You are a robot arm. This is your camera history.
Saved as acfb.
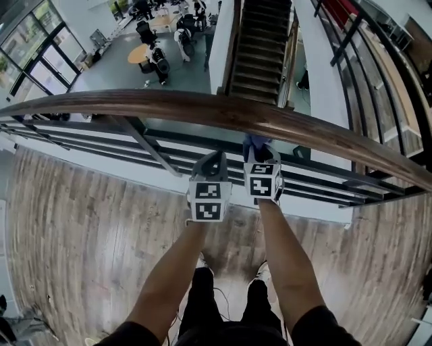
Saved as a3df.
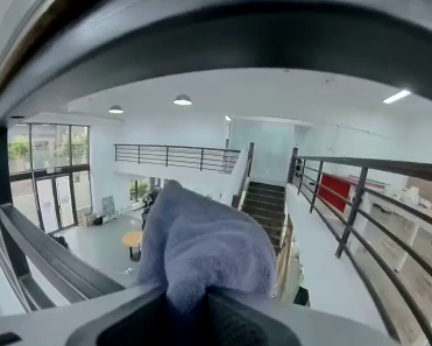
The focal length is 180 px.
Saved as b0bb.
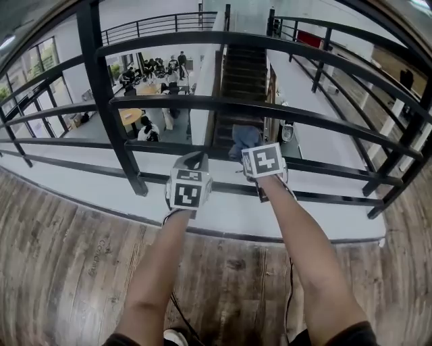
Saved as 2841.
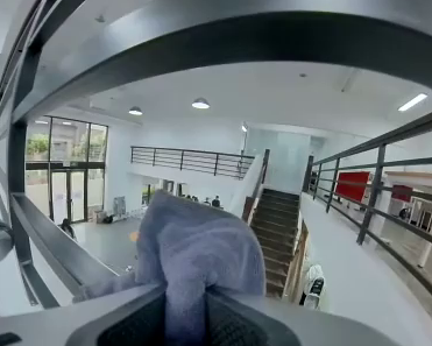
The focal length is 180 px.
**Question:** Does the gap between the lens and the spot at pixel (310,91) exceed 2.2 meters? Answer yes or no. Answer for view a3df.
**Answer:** yes

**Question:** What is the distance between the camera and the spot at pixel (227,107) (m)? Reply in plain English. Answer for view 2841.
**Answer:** The range from the camera to the spot at pixel (227,107) is 6.35 meters.

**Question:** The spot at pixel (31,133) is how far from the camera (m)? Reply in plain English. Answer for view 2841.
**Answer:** Along the camera's viewing axis, the spot at pixel (31,133) is 4.19 meters out.

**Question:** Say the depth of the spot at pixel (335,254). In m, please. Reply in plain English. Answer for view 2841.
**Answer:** Seen from the camera, the spot at pixel (335,254) lies at a depth of 1.53 meters.

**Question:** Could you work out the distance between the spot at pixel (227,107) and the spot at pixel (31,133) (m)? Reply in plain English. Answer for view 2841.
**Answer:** The estimated distance from the spot at pixel (31,133) to the spot at pixel (227,107) is 7.13 meters.

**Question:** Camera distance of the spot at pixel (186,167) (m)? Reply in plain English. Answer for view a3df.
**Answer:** The distance between the lens and the spot at pixel (186,167) is 6.82 meters.

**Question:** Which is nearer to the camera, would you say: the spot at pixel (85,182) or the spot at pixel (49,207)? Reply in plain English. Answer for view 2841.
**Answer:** Between the spot at pixel (85,182) and the spot at pixel (49,207), the one more in the foreground is the spot at pixel (49,207).

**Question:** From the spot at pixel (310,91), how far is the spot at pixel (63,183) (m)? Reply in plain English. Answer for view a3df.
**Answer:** The straight-line distance between the spot at pixel (310,91) and the spot at pixel (63,183) is 9.63 meters.

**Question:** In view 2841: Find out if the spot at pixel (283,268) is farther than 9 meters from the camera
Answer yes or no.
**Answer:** no

